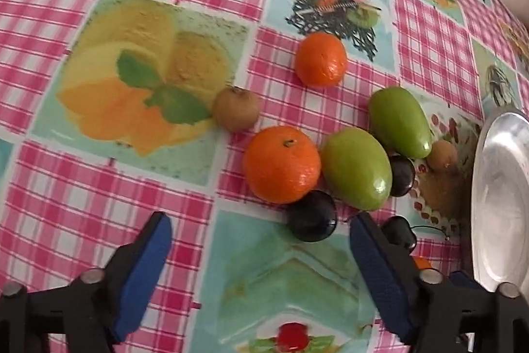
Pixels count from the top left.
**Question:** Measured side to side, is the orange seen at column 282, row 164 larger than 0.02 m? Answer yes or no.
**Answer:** yes

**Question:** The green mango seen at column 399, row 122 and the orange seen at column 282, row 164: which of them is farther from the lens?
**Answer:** the green mango

